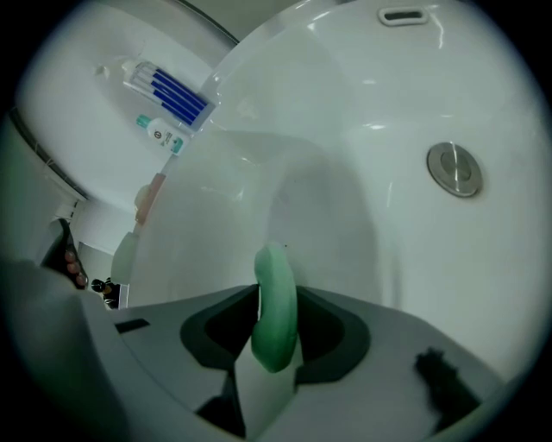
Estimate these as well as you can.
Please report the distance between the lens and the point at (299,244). The depth is 13.7cm.
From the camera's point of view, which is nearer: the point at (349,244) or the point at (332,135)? Pretty sure it's the point at (349,244).
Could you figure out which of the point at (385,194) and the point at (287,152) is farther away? the point at (287,152)
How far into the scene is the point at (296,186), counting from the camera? Estimated at 15.8cm.
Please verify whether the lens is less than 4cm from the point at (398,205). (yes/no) No
